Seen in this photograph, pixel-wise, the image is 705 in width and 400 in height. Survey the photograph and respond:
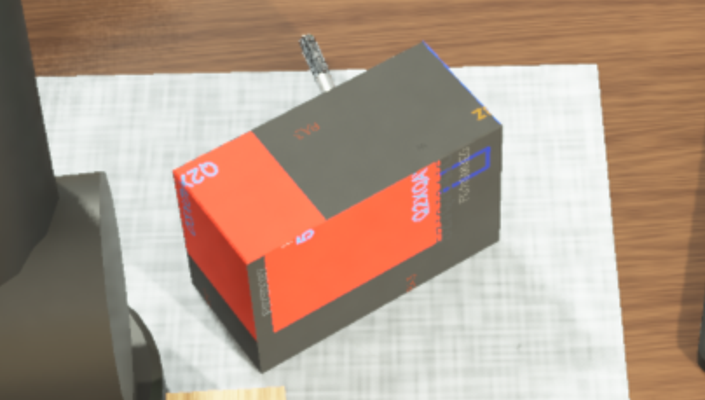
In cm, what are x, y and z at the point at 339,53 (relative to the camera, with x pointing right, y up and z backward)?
(-0.6, 7.0, -95.5)

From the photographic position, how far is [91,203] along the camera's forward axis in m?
0.73

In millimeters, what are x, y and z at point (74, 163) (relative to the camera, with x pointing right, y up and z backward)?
(-128, 17, -917)

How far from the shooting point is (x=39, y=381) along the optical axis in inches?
28.36

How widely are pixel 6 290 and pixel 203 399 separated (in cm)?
10.4

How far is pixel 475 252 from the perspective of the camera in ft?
2.86

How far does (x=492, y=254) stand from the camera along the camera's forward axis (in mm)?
874

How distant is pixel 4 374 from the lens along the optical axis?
717 millimetres

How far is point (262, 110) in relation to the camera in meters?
0.93

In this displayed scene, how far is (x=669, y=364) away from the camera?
835mm

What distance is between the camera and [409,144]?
81.2 centimetres

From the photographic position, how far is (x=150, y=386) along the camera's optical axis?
0.80m

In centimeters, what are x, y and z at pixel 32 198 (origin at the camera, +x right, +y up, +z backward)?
(-11.3, 0.1, -70.5)
